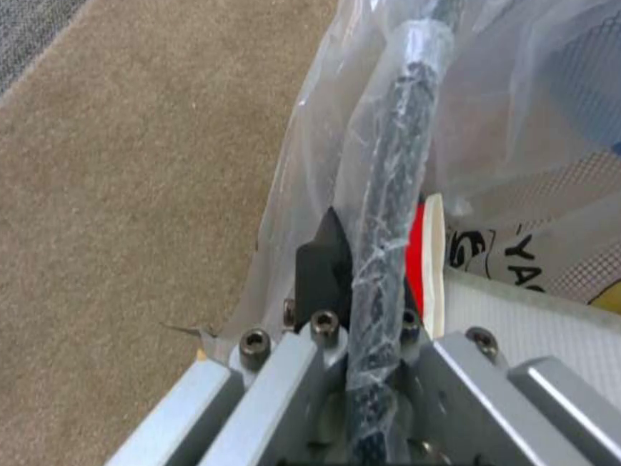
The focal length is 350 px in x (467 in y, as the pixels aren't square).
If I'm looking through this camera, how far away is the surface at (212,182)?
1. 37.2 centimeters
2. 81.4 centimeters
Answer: 1. 37.2 centimeters
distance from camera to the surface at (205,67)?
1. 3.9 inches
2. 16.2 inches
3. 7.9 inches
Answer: 2. 16.2 inches
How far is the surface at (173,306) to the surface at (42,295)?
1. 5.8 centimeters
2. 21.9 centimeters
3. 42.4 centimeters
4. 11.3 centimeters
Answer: 4. 11.3 centimeters
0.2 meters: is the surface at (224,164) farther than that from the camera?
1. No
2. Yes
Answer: 2. Yes
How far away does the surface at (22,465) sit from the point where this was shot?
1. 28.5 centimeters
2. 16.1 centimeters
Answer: 1. 28.5 centimeters
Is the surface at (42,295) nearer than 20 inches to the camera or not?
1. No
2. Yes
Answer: 2. Yes
